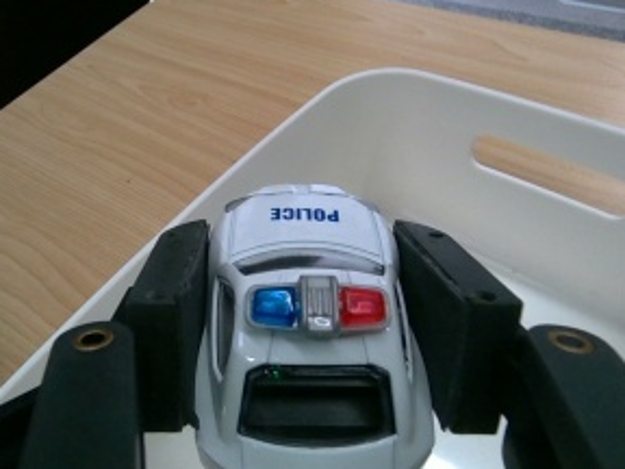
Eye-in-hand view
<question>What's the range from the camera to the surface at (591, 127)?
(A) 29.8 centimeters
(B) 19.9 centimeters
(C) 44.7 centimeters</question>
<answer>B</answer>
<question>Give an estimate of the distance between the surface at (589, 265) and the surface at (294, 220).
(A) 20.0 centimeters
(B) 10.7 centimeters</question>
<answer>A</answer>
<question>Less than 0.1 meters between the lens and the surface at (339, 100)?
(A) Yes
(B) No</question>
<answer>B</answer>
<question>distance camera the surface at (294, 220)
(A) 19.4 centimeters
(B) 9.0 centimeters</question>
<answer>B</answer>
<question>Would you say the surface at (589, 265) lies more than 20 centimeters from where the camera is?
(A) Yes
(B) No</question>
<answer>A</answer>
